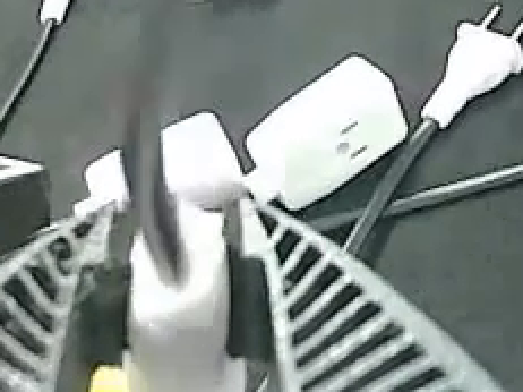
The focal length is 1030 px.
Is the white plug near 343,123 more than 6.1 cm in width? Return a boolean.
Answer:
false
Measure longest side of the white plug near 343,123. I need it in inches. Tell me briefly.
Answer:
Judging from the image, the white plug near 343,123 is about 2.1 in long.
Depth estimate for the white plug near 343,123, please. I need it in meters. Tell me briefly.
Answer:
Relative to the camera, the white plug near 343,123 sits at a depth of 0.320 m.
